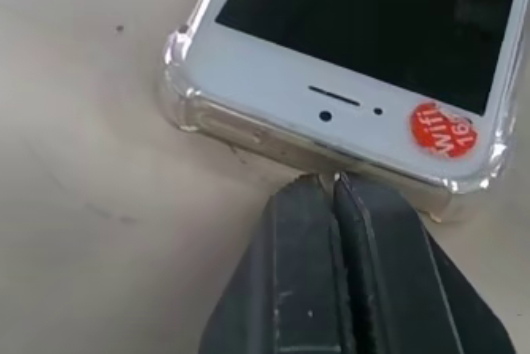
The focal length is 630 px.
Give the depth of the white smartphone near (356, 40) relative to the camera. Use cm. 11.3 centimetres.
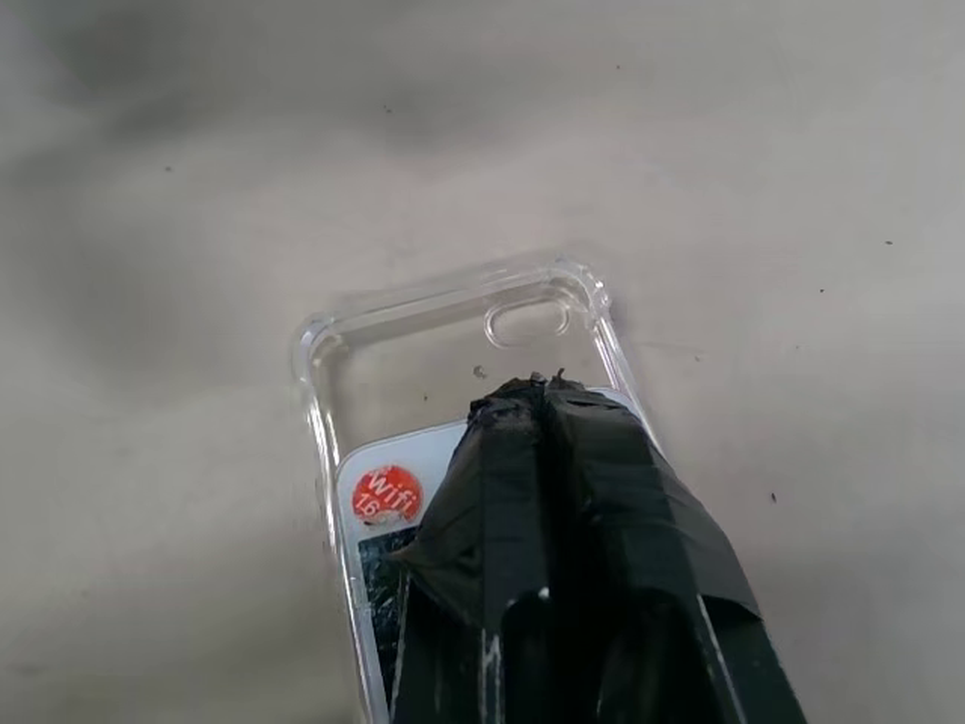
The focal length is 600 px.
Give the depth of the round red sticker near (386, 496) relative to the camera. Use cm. 9.2 centimetres.
